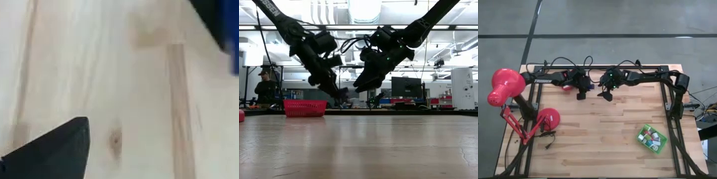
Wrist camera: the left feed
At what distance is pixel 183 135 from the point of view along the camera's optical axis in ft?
0.654

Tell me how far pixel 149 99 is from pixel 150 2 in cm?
8.3

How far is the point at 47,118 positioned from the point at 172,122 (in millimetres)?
86

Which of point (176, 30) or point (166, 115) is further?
point (176, 30)

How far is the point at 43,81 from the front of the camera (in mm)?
248

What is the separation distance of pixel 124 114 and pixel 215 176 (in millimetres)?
70

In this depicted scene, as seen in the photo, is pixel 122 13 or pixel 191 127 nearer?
pixel 191 127

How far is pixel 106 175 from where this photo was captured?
203 mm

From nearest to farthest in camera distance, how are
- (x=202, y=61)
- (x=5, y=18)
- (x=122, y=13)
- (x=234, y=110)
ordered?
(x=234, y=110) → (x=202, y=61) → (x=122, y=13) → (x=5, y=18)

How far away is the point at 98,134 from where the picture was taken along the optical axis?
8.51 inches

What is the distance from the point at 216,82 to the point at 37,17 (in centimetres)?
15.7

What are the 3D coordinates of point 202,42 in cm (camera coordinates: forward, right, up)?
(22.4, 5.8, 3.3)

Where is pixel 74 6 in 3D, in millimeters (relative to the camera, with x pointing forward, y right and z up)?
(273, -36, 68)

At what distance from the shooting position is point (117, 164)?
8.02 inches

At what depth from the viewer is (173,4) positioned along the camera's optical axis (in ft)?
0.808

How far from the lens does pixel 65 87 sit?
0.240m

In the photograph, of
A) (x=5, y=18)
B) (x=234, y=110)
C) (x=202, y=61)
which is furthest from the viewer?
(x=5, y=18)

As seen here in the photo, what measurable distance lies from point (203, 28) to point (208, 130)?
0.251 feet

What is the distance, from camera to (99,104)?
0.226m

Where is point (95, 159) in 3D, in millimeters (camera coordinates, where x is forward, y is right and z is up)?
(210, -14, -43)

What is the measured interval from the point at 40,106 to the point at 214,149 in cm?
12.2

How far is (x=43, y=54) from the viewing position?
259 millimetres

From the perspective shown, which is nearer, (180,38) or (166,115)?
(166,115)
